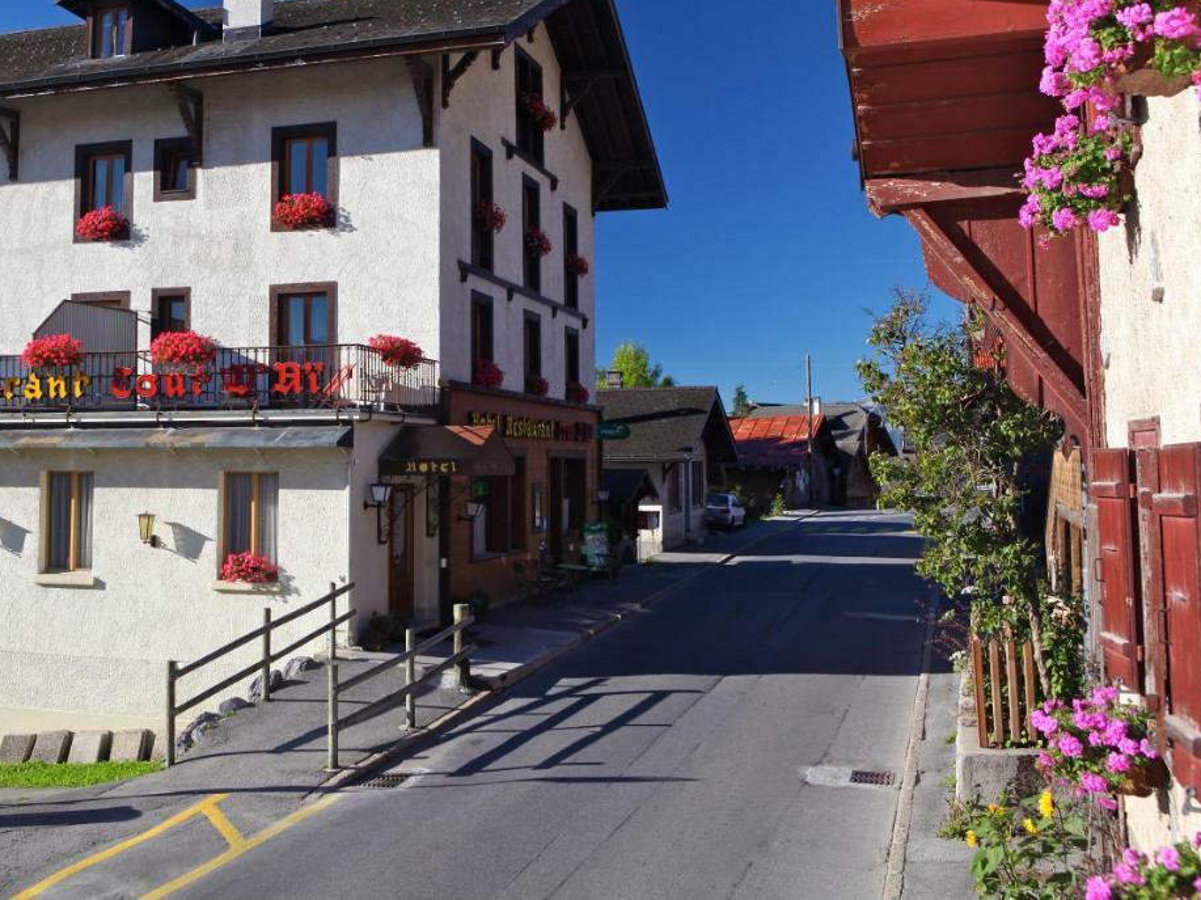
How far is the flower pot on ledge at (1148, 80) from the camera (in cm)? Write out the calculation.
Opposite edges: (1116, 81), (1189, 86)
Physical size ≈ 25.2 cm
Apparent size = √((1189 - 1116)² + (86 - 81)²) = 73 px
Focal length ≈ 1200 px
Depth = focal length × physical size / apparent size = 1200 × 25.2 / 73 = 414.2 cm
